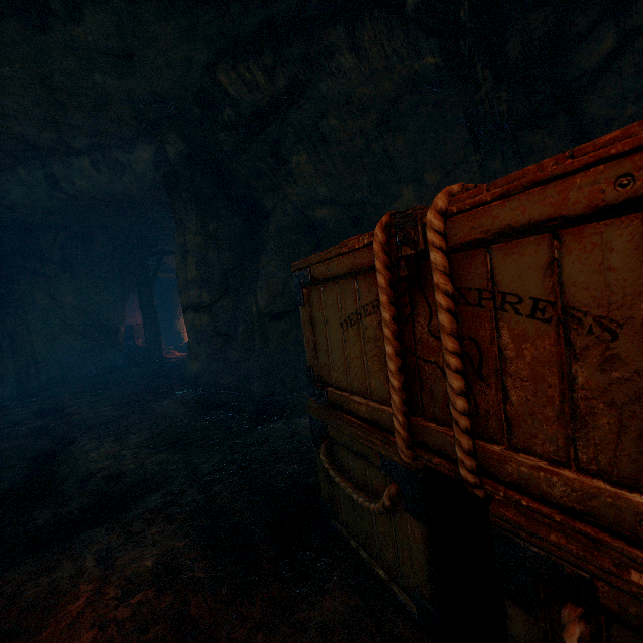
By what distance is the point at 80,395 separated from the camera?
23.6 feet

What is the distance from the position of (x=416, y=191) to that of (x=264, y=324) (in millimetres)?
3695

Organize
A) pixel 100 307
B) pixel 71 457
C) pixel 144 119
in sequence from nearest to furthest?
1. pixel 71 457
2. pixel 144 119
3. pixel 100 307

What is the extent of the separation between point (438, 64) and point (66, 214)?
8.99m

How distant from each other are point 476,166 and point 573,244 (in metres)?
4.95

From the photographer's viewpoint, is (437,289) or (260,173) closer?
(437,289)

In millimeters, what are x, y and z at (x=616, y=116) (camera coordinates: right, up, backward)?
(3319, 2313, -3619)

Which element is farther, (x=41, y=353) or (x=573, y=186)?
(x=41, y=353)

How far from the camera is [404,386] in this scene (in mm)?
1188

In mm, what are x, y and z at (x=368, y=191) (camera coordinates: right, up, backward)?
(841, 2343, -5789)

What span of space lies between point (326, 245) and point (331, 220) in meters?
0.56

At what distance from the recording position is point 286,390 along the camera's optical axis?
5641mm

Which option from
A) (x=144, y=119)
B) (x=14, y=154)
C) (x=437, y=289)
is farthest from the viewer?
(x=14, y=154)

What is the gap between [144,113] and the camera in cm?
566

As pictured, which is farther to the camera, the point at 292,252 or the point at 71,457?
the point at 292,252

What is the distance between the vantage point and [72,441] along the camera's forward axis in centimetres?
439

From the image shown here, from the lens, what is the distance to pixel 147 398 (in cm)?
632

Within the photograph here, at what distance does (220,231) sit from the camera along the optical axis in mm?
6676

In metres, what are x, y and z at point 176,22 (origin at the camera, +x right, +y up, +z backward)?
(-1.81, 3.72, -4.00)

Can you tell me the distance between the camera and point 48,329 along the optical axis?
9.19 metres

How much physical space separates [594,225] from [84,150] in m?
8.67

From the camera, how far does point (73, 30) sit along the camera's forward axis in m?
3.96

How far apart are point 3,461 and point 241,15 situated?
20.7ft
